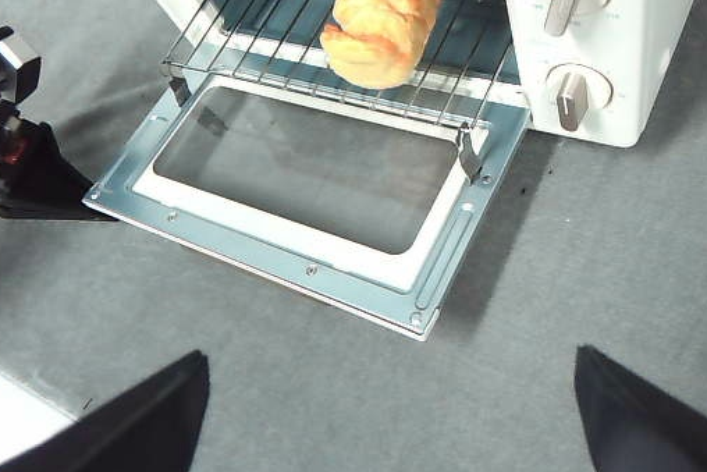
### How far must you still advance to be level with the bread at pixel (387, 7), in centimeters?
About 27.5 cm

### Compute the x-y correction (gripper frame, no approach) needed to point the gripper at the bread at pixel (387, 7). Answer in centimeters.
Left 0.2 cm; up 5.4 cm

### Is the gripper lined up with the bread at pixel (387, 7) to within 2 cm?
No

